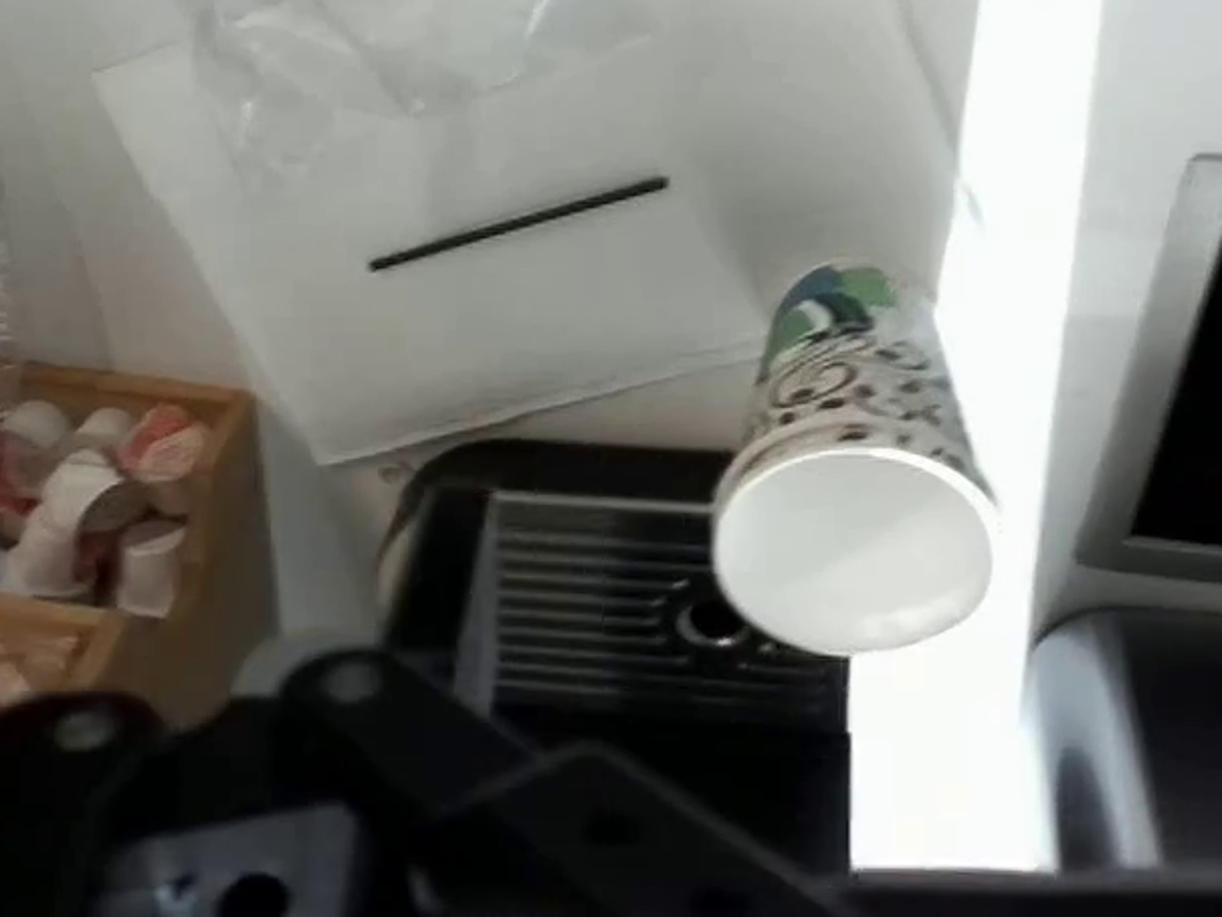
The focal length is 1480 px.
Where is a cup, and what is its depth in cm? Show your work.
Pixel: (849, 507)
Opposite edges: (736, 458), (972, 458)
Apparent span = 972 − 736 = 236 px
Physical span ≈ 6.9 cm
Depth = focal length × physical span / apparent span = 1480 × 6.9 / 236 = 43.3 cm
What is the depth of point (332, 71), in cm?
43.8
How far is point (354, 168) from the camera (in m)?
0.540
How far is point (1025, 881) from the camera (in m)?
0.097
